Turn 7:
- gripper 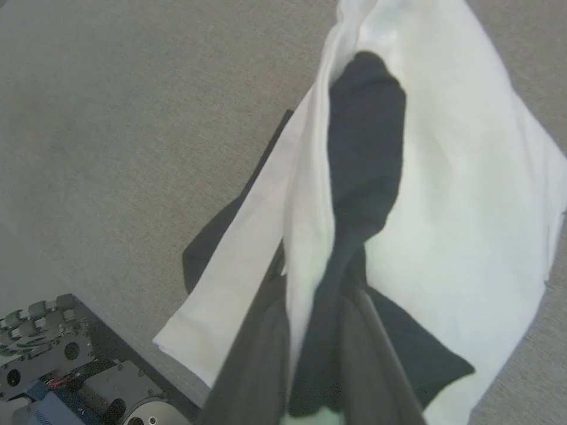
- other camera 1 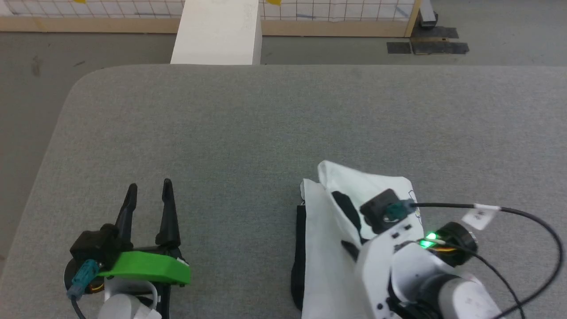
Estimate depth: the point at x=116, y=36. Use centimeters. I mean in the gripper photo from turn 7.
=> Approx. 26.4 cm.
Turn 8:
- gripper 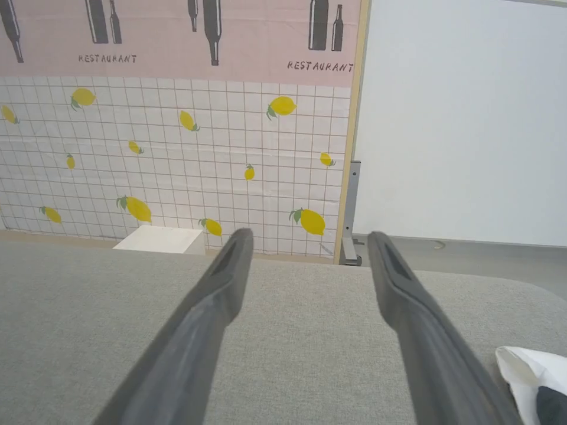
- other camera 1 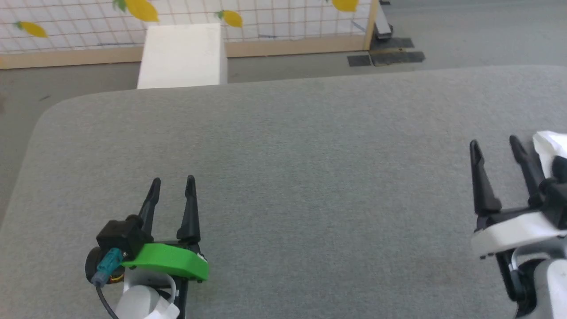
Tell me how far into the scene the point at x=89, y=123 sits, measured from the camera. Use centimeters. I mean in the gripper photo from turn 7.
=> Approx. 24.7 cm.
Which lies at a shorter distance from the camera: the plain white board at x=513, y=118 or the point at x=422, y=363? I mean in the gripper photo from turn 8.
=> The point at x=422, y=363.
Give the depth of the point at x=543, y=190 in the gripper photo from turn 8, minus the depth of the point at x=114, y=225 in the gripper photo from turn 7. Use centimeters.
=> 73.7 cm.
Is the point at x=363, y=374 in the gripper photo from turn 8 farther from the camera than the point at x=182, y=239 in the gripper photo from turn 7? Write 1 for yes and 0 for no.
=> 1
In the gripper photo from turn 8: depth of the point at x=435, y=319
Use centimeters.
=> Approx. 6.9 cm.
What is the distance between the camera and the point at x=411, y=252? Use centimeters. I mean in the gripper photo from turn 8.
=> Approx. 114.2 cm.
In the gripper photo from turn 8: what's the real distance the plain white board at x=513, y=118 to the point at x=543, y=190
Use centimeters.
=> Approx. 29.8 cm.
